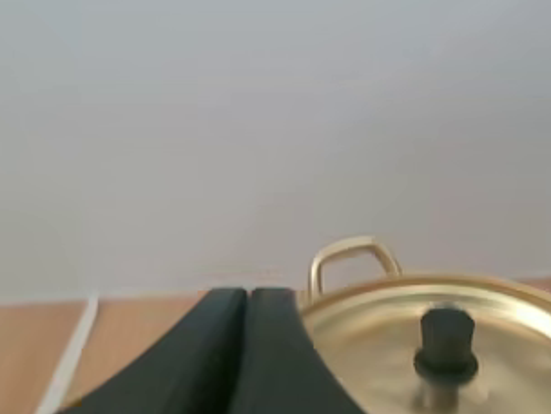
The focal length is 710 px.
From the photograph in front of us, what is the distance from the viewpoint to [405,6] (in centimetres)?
43.8

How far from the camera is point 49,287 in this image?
0.531 metres

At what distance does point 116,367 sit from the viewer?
18.01 inches

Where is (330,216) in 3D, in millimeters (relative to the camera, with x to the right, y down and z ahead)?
(40, 6, 503)

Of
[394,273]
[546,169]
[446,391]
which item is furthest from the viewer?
[546,169]

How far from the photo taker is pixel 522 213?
0.497 meters

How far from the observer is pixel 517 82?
1.498 feet

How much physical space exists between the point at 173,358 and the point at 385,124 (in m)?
0.394

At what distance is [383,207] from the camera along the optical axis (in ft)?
1.636

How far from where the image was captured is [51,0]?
44.3 centimetres

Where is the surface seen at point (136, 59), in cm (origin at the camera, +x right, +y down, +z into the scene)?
(-8.9, -9.6, 45.8)

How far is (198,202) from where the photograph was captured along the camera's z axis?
1.641 ft

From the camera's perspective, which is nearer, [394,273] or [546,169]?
[394,273]

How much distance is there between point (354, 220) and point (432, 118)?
91mm

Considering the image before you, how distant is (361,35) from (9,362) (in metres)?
0.307

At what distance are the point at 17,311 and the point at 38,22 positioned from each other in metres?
0.207

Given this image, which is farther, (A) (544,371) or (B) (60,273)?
(B) (60,273)

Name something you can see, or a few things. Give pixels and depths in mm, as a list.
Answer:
- lid (484, 393): 295 mm
